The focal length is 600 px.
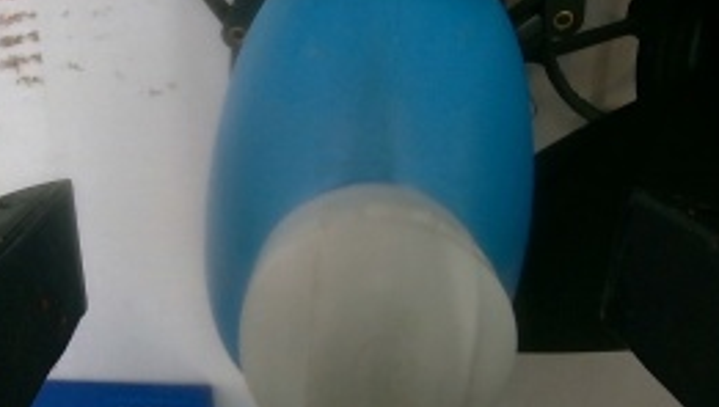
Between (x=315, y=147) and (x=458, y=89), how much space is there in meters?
0.029

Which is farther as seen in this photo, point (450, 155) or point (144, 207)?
point (144, 207)

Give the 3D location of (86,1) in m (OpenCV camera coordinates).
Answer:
(-0.145, -0.108, 0.298)

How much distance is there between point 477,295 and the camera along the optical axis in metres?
0.086

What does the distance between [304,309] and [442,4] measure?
65 mm

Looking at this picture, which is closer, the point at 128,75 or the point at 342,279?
the point at 342,279

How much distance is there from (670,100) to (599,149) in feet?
0.227

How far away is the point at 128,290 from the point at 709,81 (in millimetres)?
462

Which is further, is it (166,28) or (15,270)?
(166,28)

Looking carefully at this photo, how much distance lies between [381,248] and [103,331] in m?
0.335

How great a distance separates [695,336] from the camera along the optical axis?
8.5 centimetres

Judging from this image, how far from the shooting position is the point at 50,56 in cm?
30.7

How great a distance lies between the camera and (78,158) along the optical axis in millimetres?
327

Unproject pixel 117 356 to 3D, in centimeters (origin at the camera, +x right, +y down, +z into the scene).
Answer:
(-15.5, 9.8, 37.2)

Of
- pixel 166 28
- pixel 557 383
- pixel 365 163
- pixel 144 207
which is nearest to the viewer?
pixel 365 163

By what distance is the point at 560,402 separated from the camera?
4.265 ft

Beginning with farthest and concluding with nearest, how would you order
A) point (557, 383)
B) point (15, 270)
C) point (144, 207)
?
point (557, 383) > point (144, 207) > point (15, 270)

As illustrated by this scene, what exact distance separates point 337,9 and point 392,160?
0.102 feet

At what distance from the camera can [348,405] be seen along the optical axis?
8.4cm

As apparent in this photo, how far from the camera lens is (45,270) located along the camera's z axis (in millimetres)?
79

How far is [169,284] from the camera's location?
1.174 feet

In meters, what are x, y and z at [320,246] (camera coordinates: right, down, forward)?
(-0.006, 0.006, 0.085)

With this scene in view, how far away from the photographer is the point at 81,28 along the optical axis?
30.3 centimetres
